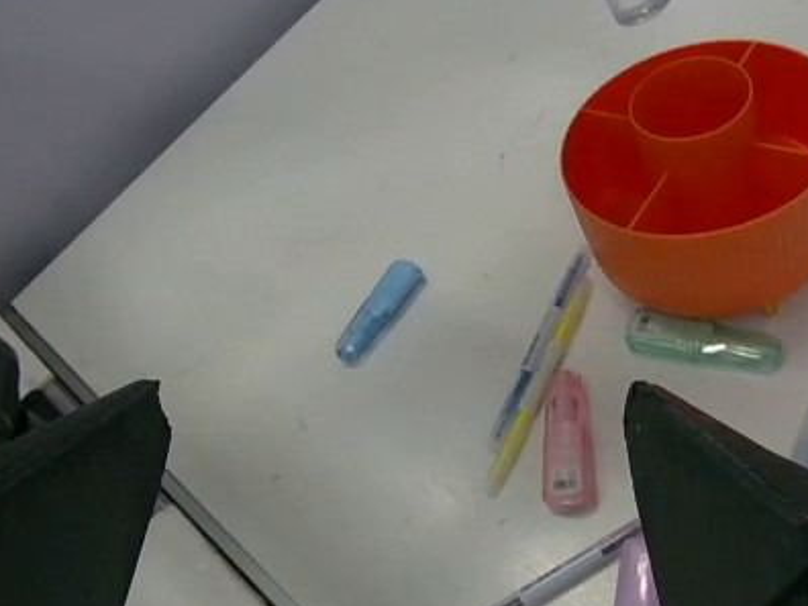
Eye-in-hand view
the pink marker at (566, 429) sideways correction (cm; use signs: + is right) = 8.4
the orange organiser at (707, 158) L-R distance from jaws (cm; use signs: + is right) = 14.6
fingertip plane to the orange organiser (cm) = 23.2
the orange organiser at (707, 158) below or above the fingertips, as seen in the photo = above
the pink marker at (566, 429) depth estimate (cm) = 44.8
